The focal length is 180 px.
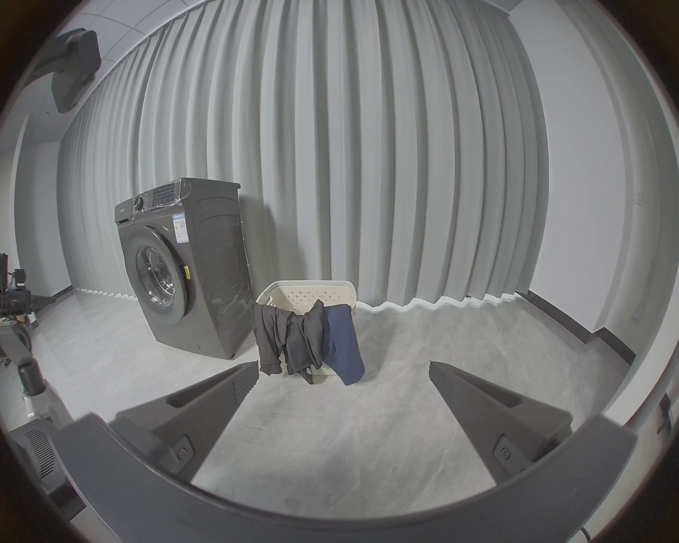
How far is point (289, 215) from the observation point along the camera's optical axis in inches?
42.54

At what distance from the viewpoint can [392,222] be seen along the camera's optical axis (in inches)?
42.77

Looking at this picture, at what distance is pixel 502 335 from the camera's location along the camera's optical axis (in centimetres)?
86.0

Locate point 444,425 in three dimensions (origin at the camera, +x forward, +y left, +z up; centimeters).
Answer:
(47.1, -36.7, -54.4)

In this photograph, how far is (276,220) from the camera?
1035 millimetres

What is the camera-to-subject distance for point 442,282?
1.191 m

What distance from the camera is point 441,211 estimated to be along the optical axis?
1.029 metres

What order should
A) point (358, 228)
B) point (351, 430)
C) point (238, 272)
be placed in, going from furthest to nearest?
point (358, 228) → point (238, 272) → point (351, 430)

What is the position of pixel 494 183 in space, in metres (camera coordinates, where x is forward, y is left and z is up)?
(0.933, -1.040, 0.591)

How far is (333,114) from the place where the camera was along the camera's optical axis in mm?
860

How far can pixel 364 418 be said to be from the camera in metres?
0.545

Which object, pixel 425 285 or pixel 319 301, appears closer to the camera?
pixel 319 301

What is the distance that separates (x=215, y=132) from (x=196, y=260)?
34.71 inches

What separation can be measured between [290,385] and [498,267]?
1580 millimetres

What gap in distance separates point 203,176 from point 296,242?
0.804m

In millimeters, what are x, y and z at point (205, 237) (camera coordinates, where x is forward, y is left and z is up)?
(644, 547, 140)

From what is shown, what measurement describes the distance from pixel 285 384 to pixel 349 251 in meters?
0.785

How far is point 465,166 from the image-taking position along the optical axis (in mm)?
934

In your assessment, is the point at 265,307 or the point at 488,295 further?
the point at 488,295

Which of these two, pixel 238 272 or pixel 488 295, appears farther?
pixel 488 295

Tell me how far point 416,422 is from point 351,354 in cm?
35.4

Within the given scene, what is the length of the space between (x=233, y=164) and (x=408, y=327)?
1.470 m

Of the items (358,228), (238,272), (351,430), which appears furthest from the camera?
(358,228)
